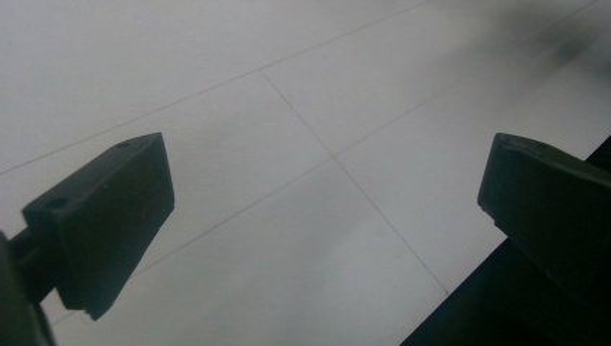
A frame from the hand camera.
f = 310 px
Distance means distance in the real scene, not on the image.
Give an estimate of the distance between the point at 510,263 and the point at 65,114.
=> Approx. 11.7 inches
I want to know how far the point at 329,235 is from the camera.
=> Approx. 7.3 inches
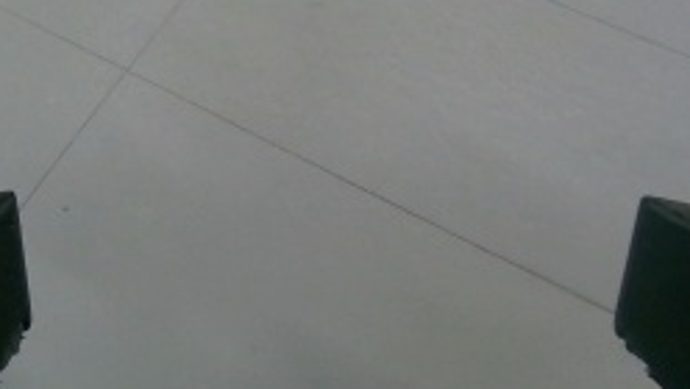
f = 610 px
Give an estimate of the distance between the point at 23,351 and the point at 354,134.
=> Approx. 4.4 inches
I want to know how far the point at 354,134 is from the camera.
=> Approx. 7.4 inches
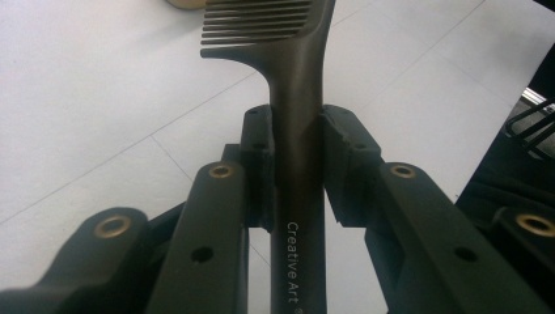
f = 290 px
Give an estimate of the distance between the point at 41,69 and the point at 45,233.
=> Approx. 5.3 inches
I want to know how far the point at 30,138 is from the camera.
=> Approx. 7.6 inches
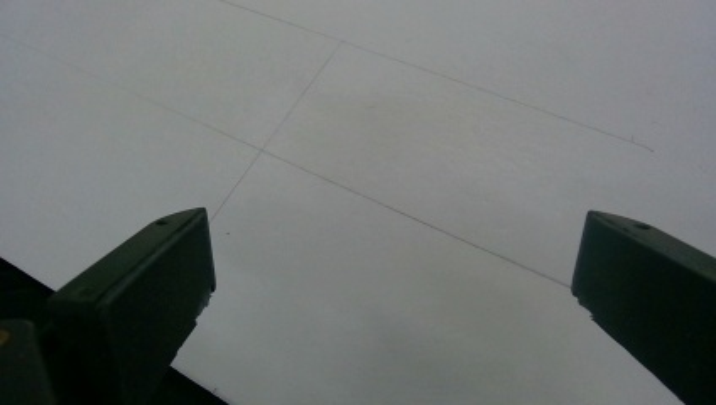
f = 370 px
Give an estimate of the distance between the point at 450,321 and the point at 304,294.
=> Approx. 2.6 inches
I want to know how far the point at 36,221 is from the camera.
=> Approx. 7.4 inches
